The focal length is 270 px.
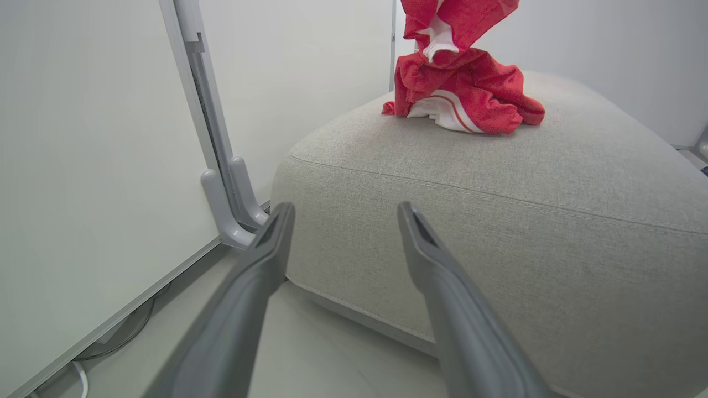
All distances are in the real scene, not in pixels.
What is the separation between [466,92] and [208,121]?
0.511 metres

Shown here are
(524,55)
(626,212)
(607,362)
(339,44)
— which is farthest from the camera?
(524,55)

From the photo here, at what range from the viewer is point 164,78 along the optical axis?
1.540 ft

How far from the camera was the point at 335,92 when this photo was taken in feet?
3.250

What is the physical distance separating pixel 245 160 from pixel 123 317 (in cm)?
40.2

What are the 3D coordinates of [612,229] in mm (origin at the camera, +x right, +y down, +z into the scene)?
(226, 34, 231)

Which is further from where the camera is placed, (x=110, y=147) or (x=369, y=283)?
(x=110, y=147)

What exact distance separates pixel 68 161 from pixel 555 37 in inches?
58.76

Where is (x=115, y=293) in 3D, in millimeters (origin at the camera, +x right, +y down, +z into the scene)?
(-420, 180, 457)

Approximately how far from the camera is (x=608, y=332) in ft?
0.796

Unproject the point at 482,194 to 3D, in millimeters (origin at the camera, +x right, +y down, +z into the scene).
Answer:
(130, 4, 276)

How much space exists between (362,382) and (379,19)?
51.50 inches

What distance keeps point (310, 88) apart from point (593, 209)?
0.787 meters

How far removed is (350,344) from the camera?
19.28 inches

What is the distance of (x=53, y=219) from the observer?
36.4cm

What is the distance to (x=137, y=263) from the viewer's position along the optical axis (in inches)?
19.03

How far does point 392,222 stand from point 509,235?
119 mm

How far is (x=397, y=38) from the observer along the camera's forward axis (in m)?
1.350

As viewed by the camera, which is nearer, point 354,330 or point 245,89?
point 354,330

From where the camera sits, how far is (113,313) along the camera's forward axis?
0.458 meters

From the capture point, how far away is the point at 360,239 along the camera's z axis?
342 millimetres

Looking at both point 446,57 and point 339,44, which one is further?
point 339,44

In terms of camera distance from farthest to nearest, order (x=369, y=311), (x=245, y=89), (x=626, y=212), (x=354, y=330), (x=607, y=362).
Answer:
(x=245, y=89) > (x=354, y=330) > (x=369, y=311) > (x=607, y=362) > (x=626, y=212)
